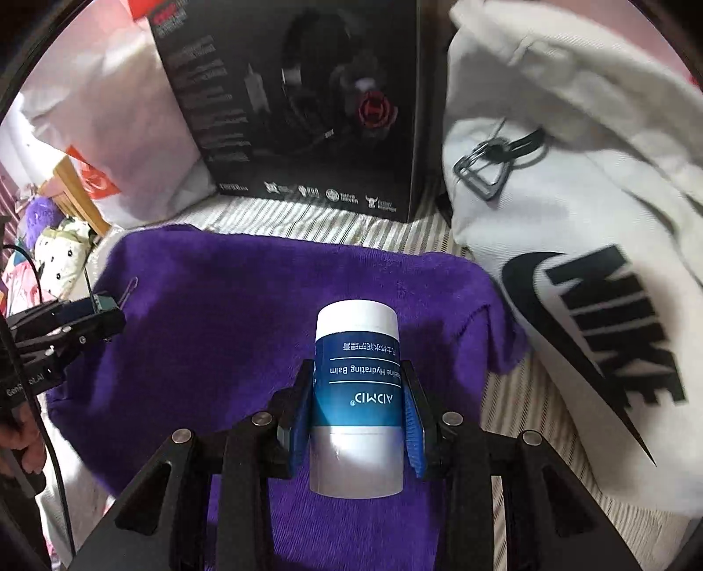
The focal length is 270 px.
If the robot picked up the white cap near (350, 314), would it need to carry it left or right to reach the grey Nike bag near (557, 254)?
right
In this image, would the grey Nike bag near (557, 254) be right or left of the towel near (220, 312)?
right
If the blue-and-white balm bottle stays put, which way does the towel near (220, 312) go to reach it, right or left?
right
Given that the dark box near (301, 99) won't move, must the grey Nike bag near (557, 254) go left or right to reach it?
left
